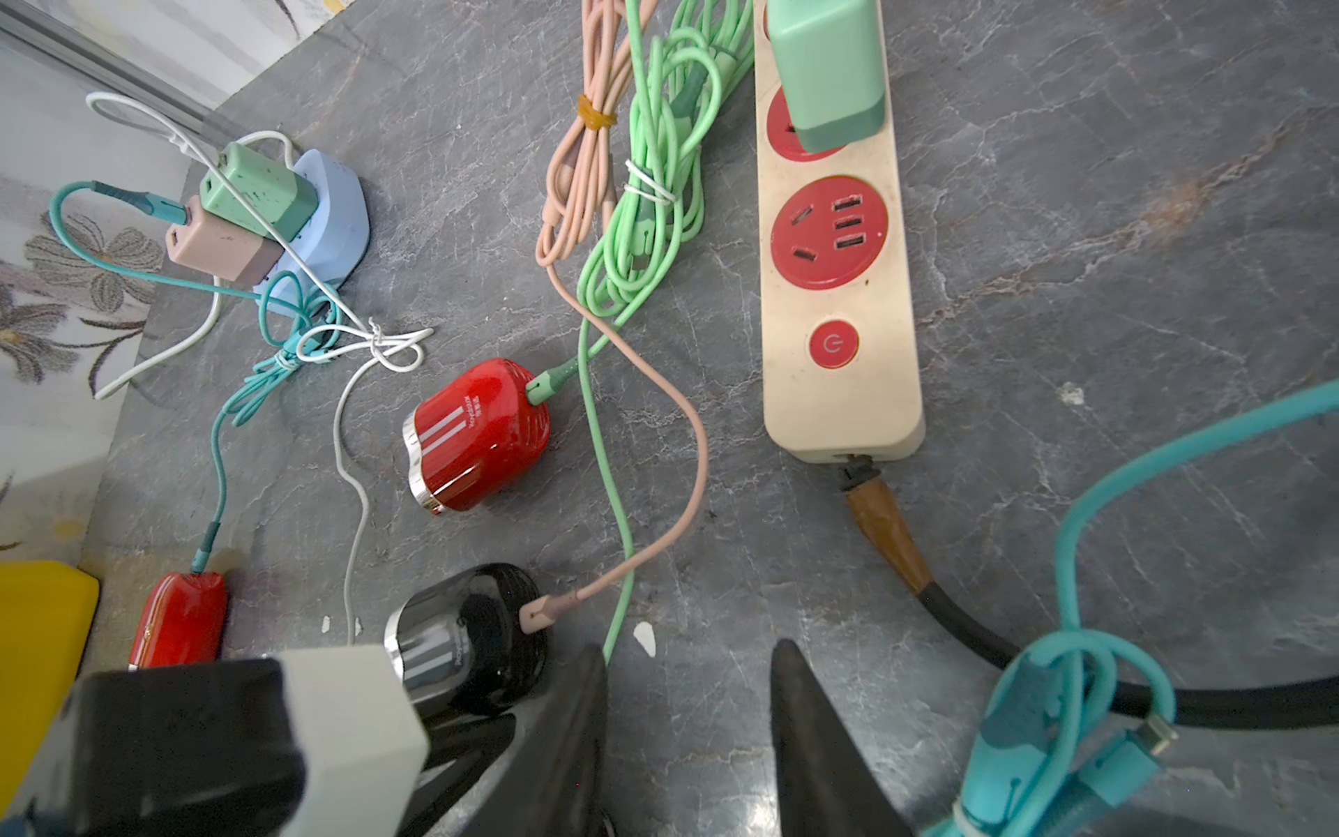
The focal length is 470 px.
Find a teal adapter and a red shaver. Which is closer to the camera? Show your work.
Teal adapter: at (825, 36), depth ≈ 12.0 cm
Red shaver: at (476, 434), depth ≈ 20.2 cm
Depths: 12.0 < 20.2
Closer: teal adapter
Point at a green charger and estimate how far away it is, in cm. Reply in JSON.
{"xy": [276, 190], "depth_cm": 30.0}
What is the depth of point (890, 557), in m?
0.139
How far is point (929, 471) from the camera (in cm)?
15.3
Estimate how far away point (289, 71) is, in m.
0.492
